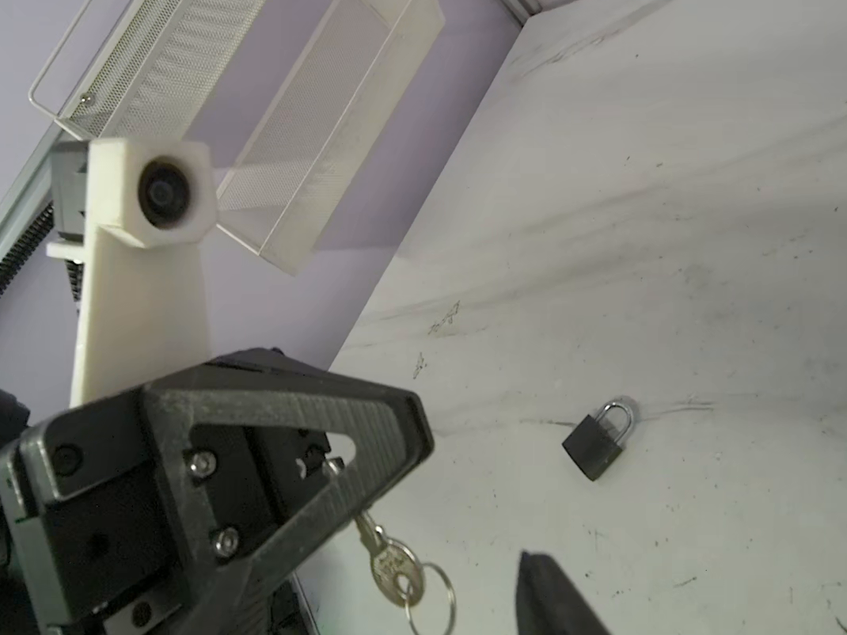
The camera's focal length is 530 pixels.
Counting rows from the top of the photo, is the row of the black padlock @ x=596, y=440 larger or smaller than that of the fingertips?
smaller

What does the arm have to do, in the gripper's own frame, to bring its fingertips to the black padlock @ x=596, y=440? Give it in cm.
14 cm to the right, 16 cm down, 21 cm forward

